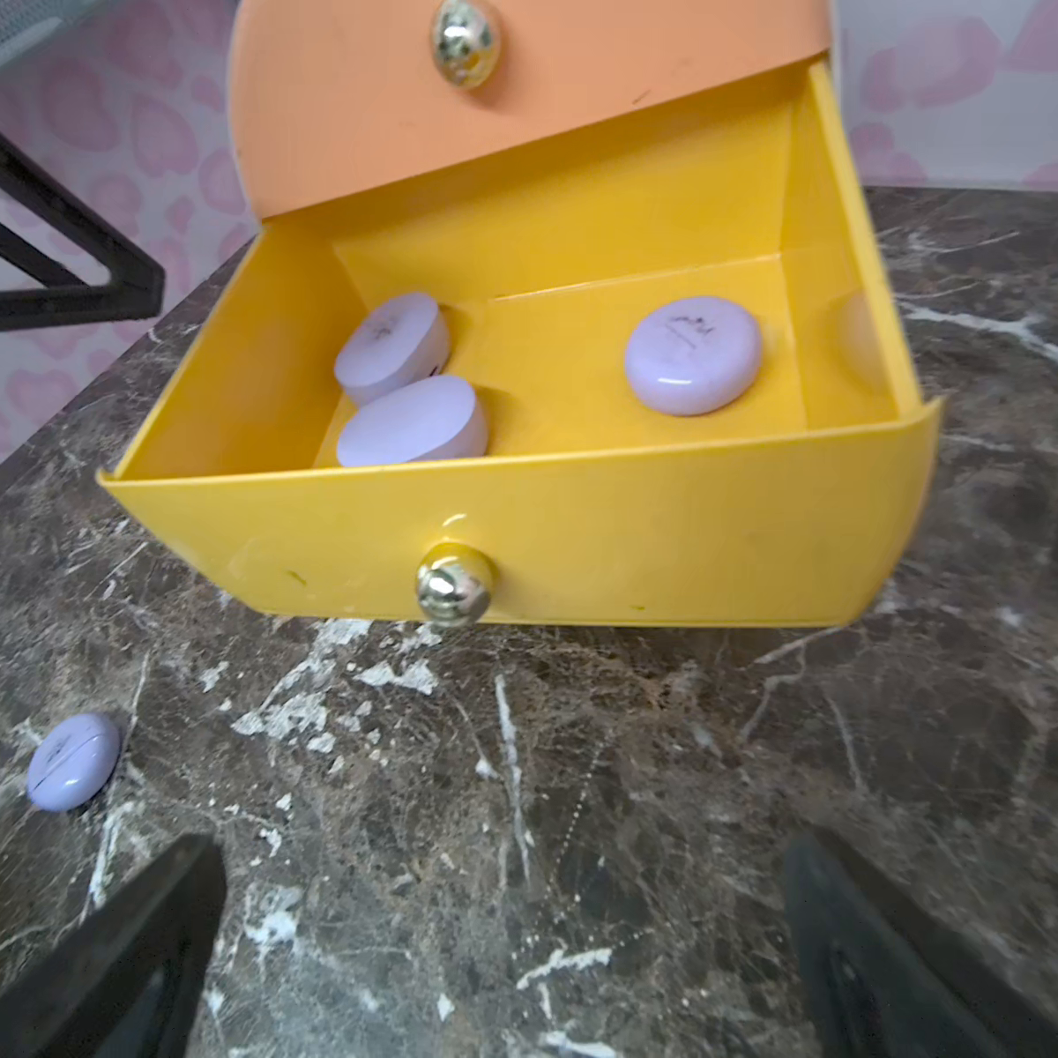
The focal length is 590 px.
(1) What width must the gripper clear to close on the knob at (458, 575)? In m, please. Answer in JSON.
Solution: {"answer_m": 0.021}
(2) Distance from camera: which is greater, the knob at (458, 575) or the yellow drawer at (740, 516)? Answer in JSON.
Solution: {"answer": "knob"}
